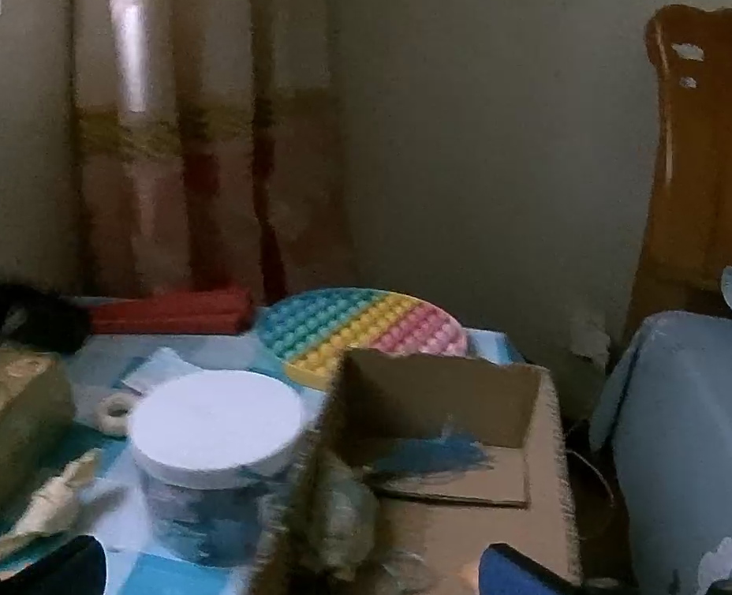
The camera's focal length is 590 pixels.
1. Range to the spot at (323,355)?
About 19.6in
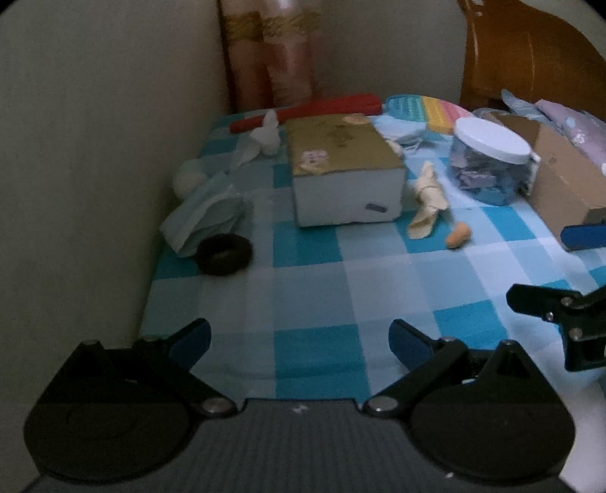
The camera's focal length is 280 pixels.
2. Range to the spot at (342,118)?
About 10.9in
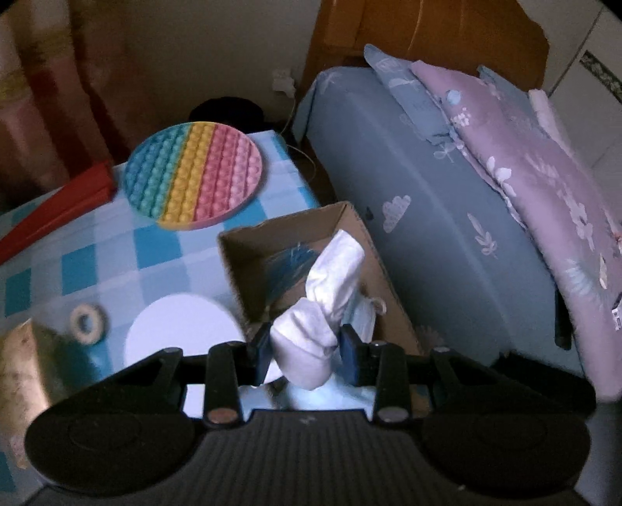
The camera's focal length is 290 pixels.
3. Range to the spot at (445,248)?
About 23.3in
